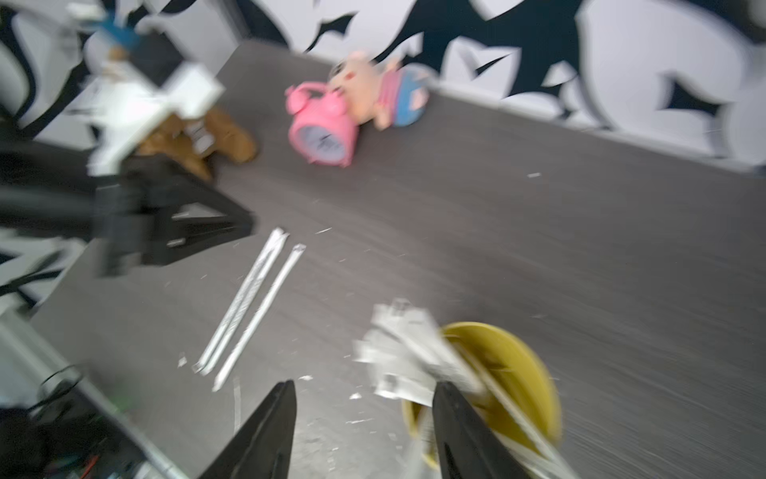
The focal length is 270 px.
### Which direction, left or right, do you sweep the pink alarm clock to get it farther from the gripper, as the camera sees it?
left

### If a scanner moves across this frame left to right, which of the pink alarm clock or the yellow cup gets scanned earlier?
the pink alarm clock

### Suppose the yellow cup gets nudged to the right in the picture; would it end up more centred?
no

